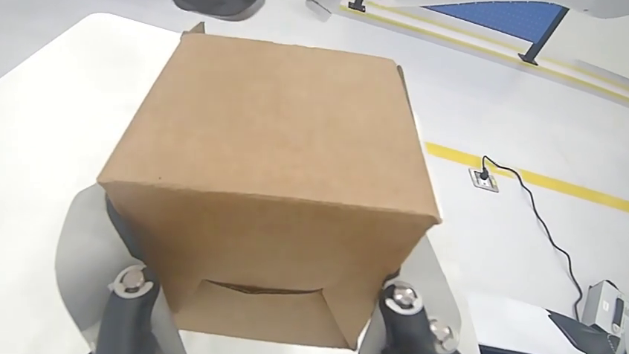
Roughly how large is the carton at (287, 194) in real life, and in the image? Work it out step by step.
Physical size ≈ 8.1 cm
Edges: (102, 170), (439, 214)
Apparent size = √((439 − 102)² + (214 − 170)²) = 340 px
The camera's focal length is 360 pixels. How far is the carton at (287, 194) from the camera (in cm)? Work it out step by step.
Distance = focal length × physical size / apparent size = 360 × 8.1 / 340 = 8.6 cm
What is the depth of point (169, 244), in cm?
9.7
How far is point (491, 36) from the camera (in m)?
2.74
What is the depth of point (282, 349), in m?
0.30
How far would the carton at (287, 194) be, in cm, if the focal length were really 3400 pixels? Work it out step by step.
Distance = focal length × physical size / apparent size = 3400 × 8.1 / 340 = 81.0 cm
